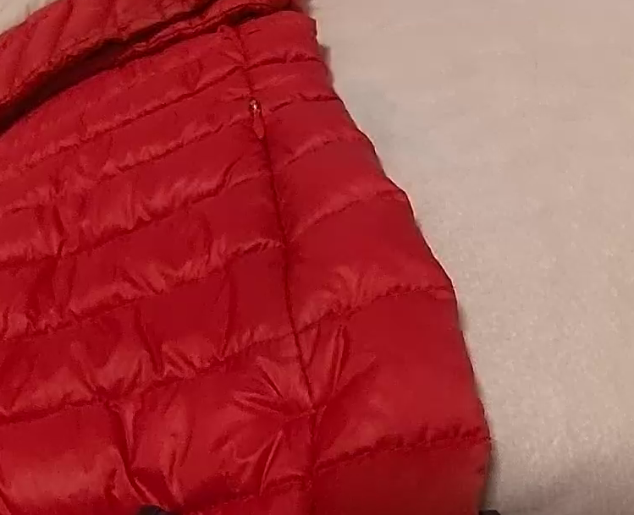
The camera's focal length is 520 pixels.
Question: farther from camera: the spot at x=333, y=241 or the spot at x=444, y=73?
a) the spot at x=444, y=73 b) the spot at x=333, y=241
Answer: a

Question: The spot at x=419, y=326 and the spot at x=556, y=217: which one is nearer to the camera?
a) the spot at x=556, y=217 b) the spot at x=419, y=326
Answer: b

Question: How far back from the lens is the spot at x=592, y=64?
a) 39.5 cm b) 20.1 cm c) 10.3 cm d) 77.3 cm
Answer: b

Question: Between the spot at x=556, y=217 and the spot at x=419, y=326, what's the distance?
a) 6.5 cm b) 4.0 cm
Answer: a

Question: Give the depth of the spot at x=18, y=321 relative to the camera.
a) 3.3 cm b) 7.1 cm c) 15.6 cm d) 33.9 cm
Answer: c

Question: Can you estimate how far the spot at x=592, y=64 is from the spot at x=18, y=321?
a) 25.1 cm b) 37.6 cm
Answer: a

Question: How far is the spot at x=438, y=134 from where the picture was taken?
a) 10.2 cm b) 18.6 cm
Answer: b

